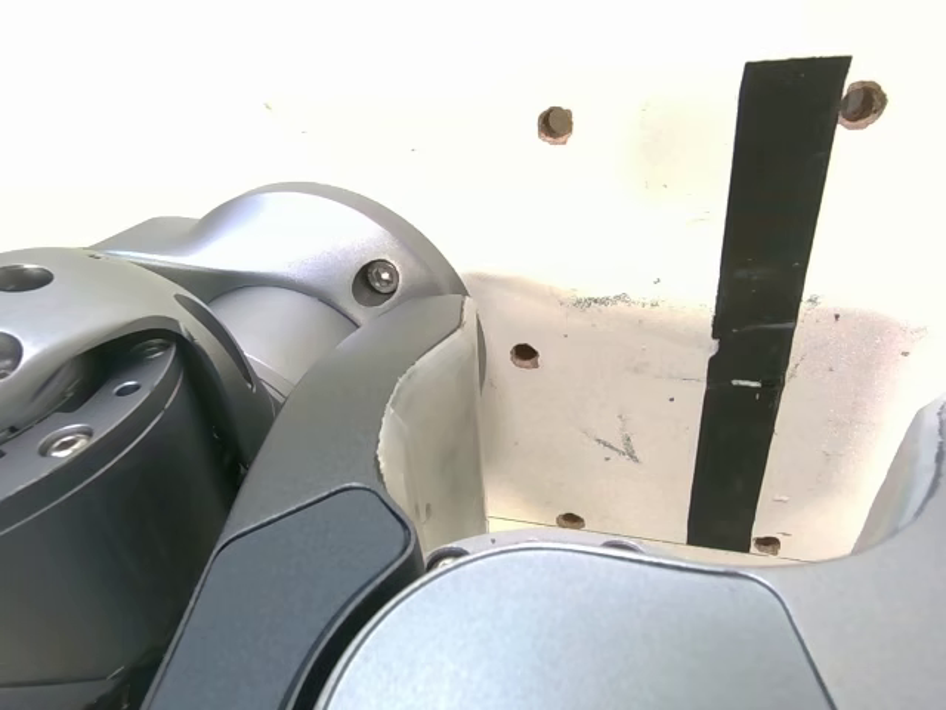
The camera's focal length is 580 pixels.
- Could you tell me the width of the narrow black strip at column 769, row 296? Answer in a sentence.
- Width-wise, the narrow black strip at column 769, row 296 comes in at 0.020 metres.
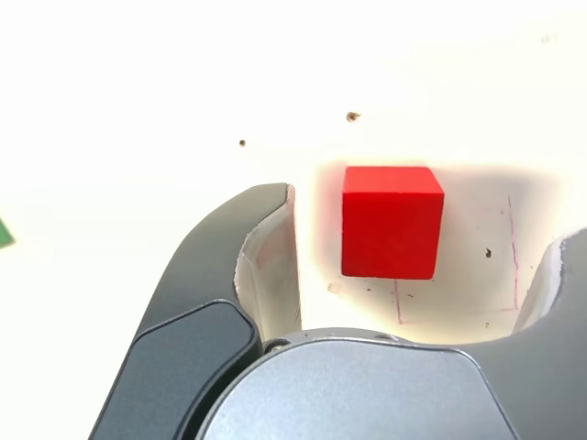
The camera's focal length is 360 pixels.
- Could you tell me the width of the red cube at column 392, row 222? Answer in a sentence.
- Width-wise, the red cube at column 392, row 222 comes in at 0.040 metres.
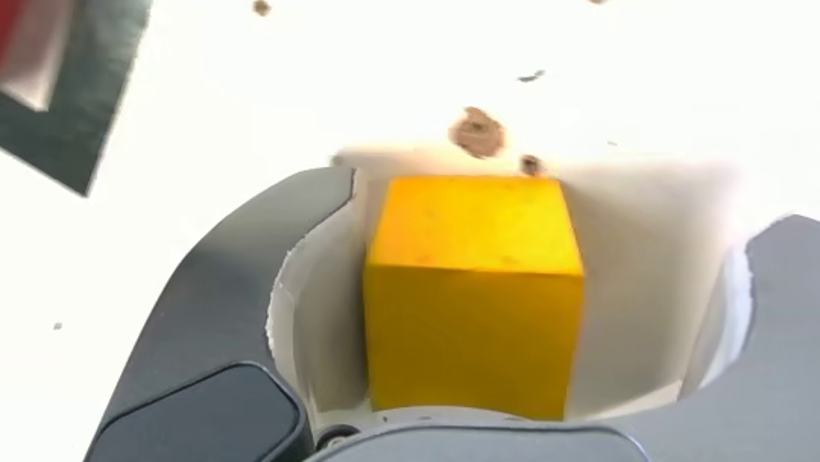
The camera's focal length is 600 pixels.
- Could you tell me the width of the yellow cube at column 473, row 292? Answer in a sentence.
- Width-wise, the yellow cube at column 473, row 292 comes in at 0.039 metres.
